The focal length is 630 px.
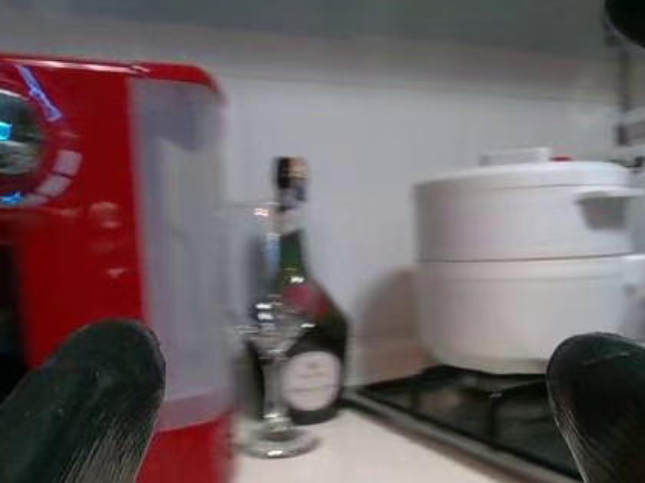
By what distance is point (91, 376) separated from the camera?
73 mm

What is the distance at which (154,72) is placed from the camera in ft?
1.261

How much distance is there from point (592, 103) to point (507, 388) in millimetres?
535

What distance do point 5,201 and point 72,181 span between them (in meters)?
0.037

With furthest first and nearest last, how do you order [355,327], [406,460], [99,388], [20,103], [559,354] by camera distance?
[355,327] > [406,460] > [20,103] > [559,354] > [99,388]

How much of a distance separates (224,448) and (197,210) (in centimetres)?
16.2

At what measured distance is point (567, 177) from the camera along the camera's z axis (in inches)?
19.78

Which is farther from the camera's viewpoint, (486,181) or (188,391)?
(486,181)

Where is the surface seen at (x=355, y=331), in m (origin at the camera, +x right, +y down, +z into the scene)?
(0.035, 0.101, 0.689)

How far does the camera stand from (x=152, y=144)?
0.385 meters

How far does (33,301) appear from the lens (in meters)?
0.353

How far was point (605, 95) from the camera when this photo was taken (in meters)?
0.888

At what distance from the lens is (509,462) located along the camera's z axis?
415 millimetres

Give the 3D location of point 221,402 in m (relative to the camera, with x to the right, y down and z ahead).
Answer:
(-0.069, 0.110, 0.417)

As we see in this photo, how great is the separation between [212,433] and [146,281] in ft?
0.360

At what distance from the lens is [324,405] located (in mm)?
549

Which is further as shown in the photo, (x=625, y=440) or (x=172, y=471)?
(x=172, y=471)

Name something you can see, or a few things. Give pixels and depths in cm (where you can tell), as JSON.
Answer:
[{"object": "wine glass", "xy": [272, 382]}, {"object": "white pot", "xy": [522, 281], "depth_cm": 50.1}, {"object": "dark bottle", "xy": [304, 331], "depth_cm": 53.7}]
